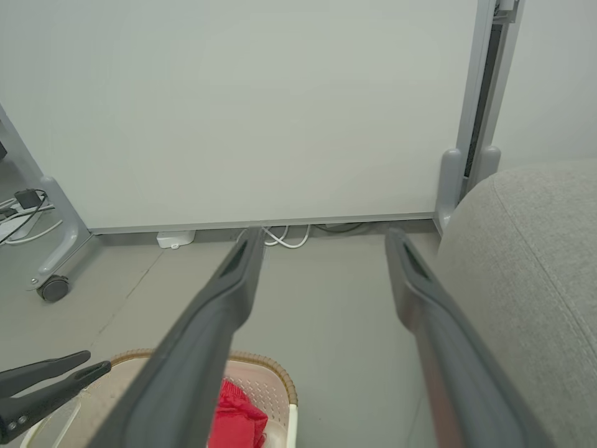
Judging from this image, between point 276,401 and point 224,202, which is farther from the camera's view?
point 224,202

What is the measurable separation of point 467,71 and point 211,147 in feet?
1.741

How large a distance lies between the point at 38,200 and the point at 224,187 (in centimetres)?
89.3

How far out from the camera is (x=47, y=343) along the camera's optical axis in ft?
2.205

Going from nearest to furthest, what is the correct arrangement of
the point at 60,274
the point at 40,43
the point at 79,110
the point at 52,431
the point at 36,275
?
1. the point at 52,431
2. the point at 40,43
3. the point at 79,110
4. the point at 36,275
5. the point at 60,274

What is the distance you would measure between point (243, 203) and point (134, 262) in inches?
13.85

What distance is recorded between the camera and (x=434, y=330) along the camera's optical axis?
68 millimetres

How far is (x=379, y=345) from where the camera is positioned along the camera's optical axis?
55.1 cm

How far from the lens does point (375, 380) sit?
50.2 centimetres

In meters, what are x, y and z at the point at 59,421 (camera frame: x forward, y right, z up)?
(0.377, -0.288, -0.238)

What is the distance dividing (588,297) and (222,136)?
63.8 centimetres

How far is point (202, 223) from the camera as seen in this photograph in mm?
814

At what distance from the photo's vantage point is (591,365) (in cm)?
16.3

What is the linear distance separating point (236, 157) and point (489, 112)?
1.743 ft

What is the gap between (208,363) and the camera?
68mm

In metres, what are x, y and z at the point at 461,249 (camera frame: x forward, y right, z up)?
(0.334, 0.187, -0.030)

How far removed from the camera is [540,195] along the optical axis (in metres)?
0.279

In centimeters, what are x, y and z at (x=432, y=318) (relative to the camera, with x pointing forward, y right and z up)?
(7.0, 3.2, -2.3)

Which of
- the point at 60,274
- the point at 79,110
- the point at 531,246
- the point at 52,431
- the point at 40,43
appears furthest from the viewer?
the point at 60,274

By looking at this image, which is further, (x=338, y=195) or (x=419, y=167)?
(x=338, y=195)

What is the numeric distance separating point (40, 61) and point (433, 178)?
833 mm

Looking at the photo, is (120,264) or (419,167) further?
(120,264)

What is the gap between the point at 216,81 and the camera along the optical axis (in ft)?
1.936
